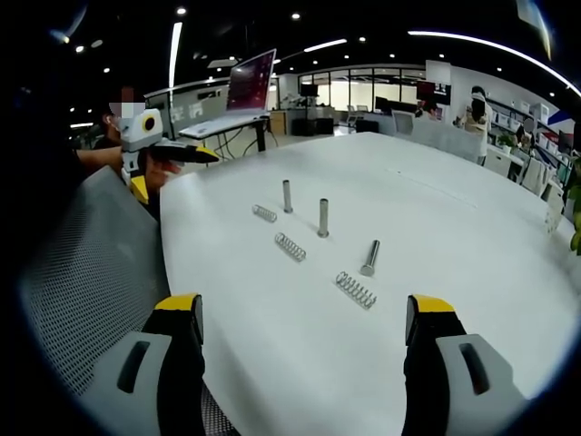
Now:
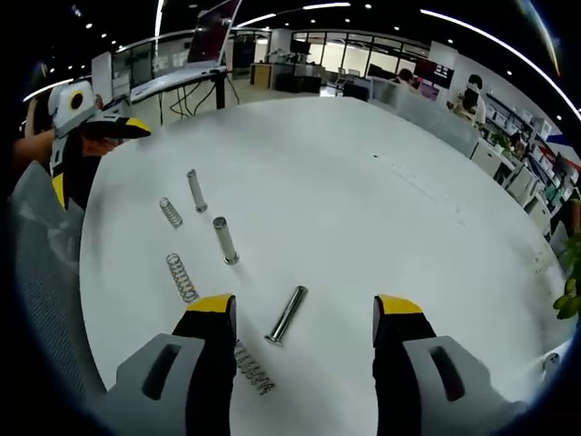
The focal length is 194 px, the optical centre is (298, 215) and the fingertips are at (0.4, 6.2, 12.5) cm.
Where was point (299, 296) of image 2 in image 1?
[375, 246]
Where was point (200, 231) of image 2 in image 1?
[293, 222]
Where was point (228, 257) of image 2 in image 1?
[322, 232]
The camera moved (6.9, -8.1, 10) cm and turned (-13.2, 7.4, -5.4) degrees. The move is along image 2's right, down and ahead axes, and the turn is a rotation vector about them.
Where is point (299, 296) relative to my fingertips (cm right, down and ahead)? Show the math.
In image 1: (375, 246)
Lens distortion: small
With the camera's turn undone = (375, 246) rotated by (13.2, -7.4, 5.4) degrees = (345, 206)
Shift in y = 206 - 296 = -90 px
Pixels from centre = 206 - 215 = -9 px
Depth = (focal length * move down - pixels from centre * move ahead) / shift = (194 * (-8.1) - (-9) * 10) / (-90) = (-1571.4 - (-90)) / (-90) = -1481.4 / (-90) = 16.5 cm
Right of the camera ~ 0.1 cm
Down from the camera ~ 7.3 cm
From the fingertips = (right, down, depth) - fingertips = (0.1, 7.3, 16.5) - (0.4, 6.2, 12.5) = (-0.3, 1.1, 4.0) cm
Between the fingers? no
